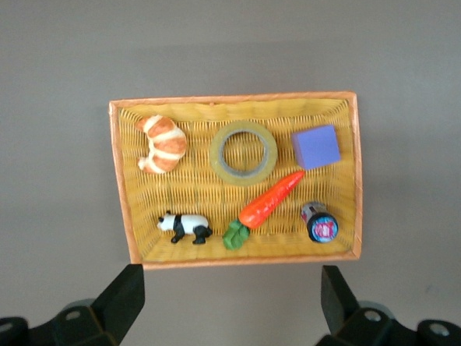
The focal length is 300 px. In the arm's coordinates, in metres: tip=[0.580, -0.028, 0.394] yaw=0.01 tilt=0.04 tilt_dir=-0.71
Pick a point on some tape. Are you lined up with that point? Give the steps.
Tape: at (241, 178)
Spot straight below the gripper: (240, 183)
Offset right in the picture ≈ 0.003 m
Offset up in the picture ≈ 0.009 m
Picture right, in the arm's axes = (cos(yaw), sin(yaw)) = (cos(0.01), sin(0.01)) = (1.000, 0.010)
Picture up, in the arm's axes = (-sin(yaw), cos(yaw)) = (-0.010, 1.000)
Move = offset right * picture right + offset up * picture up = 0.003 * (1.000, 0.010) + 0.009 * (-0.010, 1.000) = (0.003, 0.009) m
New position = tip + move = (0.580, -0.028) + (0.003, 0.009) = (0.583, -0.019) m
Length of the move = sqrt(0.003^2 + 0.009^2) = 0.009 m
Lined up (within 0.02 m)? 0.009 < 0.02, so yes
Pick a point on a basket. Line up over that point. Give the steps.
Basket: at (189, 189)
Spot straight below the gripper: (240, 183)
Offset right in the picture ≈ -0.094 m
Offset up in the picture ≈ -0.016 m
Picture right, in the arm's axes = (cos(yaw), sin(yaw)) = (cos(0.01), sin(0.01)) = (1.000, 0.010)
Picture up, in the arm's axes = (-sin(yaw), cos(yaw)) = (-0.010, 1.000)
Move = offset right * picture right + offset up * picture up = -0.094 * (1.000, 0.010) + (-0.016) * (-0.010, 1.000) = (-0.094, -0.017) m
New position = tip + move = (0.580, -0.028) + (-0.094, -0.017) = (0.486, -0.045) m
Length of the move = sqrt((-0.094)^2 + (-0.017)^2) = 0.096 m
Already lined up (within 0.02 m)? 0.096 >= 0.02, so no
